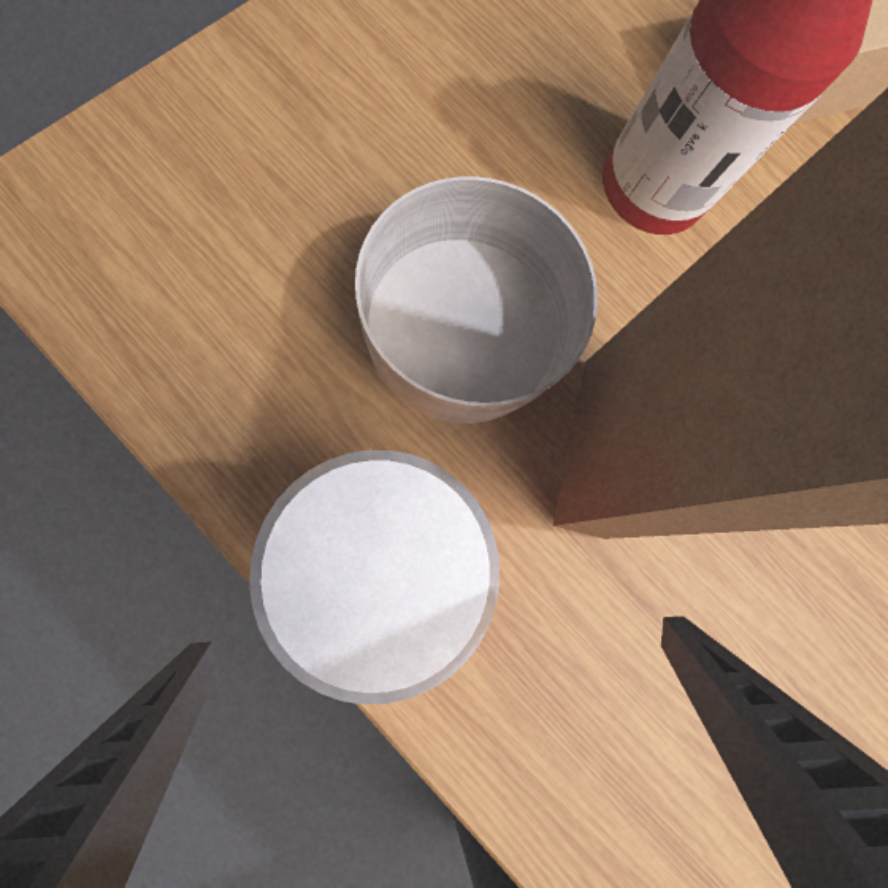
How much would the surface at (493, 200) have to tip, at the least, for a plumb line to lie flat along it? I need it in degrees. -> 3
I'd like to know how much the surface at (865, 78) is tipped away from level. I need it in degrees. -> 90
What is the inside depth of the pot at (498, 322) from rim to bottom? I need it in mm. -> 46
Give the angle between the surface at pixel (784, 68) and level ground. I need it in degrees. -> 60
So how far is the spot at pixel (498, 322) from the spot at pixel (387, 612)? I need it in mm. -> 180
